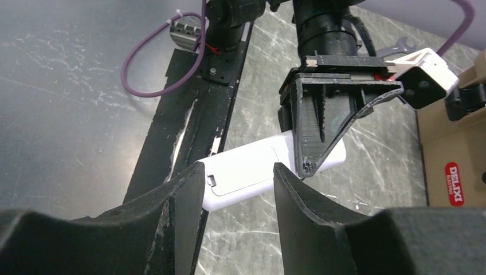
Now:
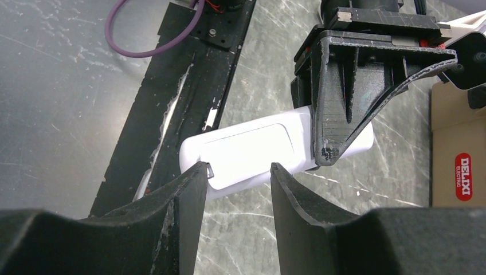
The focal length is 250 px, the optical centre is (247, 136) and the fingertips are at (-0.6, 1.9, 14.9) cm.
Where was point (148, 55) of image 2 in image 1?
[158, 94]
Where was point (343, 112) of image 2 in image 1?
[317, 134]
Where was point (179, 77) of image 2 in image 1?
[186, 111]
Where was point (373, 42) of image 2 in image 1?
[336, 80]
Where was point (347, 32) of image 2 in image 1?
[315, 73]
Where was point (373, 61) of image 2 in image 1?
[338, 93]
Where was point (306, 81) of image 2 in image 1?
[289, 110]
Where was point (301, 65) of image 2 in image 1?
[284, 97]
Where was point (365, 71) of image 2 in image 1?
[334, 101]
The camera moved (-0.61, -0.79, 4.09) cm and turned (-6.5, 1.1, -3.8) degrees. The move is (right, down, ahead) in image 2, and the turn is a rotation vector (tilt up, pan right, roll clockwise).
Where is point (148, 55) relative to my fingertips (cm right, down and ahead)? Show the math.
Match in image 1: (158, 94)
Lens distortion: small
Without the rotation = (158, 94) rotated by (6.5, -1.1, 3.8) degrees = (154, 57)
Shift in x = 154 - 148 = 6 px, too small to triangulate
Depth ≈ 32.3 cm
Right of the camera ≈ -12.9 cm
Down from the camera ≈ -10.6 cm
From the fingertips = (right, down, depth) - fingertips = (-12.9, -10.6, 32.3) - (-0.6, 1.9, 14.9) = (-12.3, -12.5, 17.4) cm
Between the fingers? no
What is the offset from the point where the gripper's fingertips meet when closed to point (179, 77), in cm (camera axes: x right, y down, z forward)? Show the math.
Match in image 1: (186, 111)
Lens distortion: small
Without the rotation = (186, 111) rotated by (6.5, -1.1, 3.8) degrees = (182, 77)
Shift in x = 182 - 179 = 3 px, too small to triangulate
Depth ≈ 37.6 cm
Right of the camera = (x - centre x) · depth / focal length = (179 - 247) · 37.6 / 250 = -10.2 cm
Down from the camera = (y - centre y) · depth / focal length = (77 - 136) · 37.6 / 250 = -8.9 cm
From the fingertips = (right, down, depth) - fingertips = (-10.2, -8.9, 37.6) - (-0.6, 1.9, 14.9) = (-9.6, -10.8, 22.7) cm
Between the fingers? no
